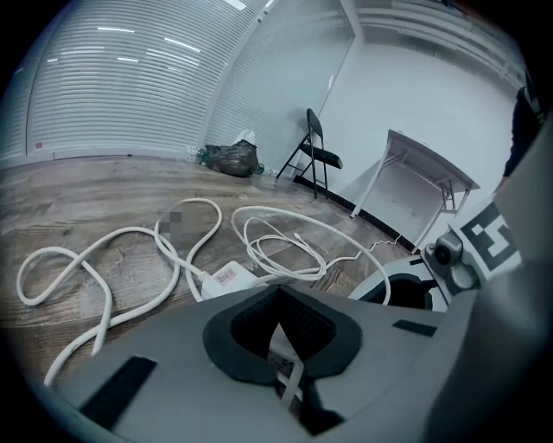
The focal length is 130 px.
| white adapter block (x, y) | (228, 275) |
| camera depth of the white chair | White chair not found |
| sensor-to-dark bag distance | 640 millimeters |
